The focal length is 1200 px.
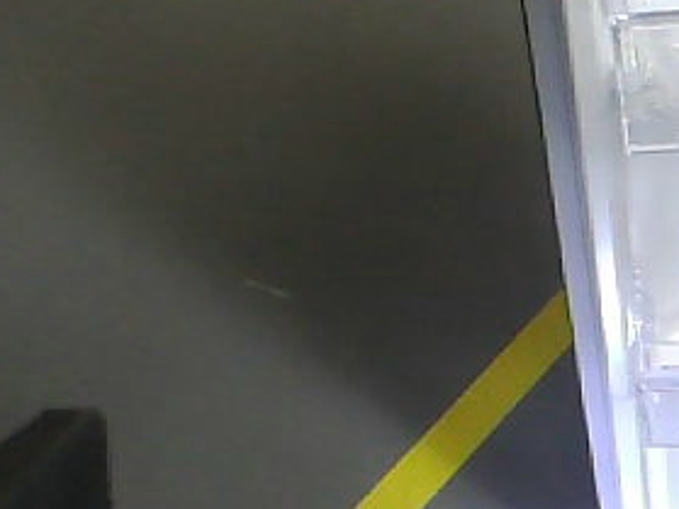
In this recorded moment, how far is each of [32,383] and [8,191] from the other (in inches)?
13.38

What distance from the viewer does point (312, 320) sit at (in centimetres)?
139.8

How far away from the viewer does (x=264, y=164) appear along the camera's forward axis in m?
1.583

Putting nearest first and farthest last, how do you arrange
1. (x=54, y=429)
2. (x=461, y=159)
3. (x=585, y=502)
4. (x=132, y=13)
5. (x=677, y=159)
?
(x=54, y=429)
(x=677, y=159)
(x=585, y=502)
(x=461, y=159)
(x=132, y=13)

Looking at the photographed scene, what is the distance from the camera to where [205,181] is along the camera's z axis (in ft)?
5.232

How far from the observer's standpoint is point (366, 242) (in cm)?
144.9

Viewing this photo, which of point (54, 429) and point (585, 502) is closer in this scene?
point (54, 429)

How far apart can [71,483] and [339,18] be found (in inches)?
65.75

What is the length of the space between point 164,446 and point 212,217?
0.326 metres

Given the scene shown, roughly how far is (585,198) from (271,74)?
110.6cm

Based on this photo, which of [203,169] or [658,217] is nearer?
[658,217]

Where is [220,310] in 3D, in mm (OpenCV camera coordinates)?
(-139, 66, 1447)

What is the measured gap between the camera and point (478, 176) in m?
1.472

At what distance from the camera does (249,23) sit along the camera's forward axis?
70.17 inches

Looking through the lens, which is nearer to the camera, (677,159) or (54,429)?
(54,429)

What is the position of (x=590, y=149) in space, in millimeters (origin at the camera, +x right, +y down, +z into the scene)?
(126, -52, 596)

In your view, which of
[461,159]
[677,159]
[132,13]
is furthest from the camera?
[132,13]

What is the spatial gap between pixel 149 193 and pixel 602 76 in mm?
1120

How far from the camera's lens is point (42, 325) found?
1.513 meters

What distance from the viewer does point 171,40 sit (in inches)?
71.13

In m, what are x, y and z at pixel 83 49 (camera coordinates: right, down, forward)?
(-0.379, -0.307, 1.851)

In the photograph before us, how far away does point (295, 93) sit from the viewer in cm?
165.6

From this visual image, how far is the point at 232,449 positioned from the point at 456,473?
25.0 cm
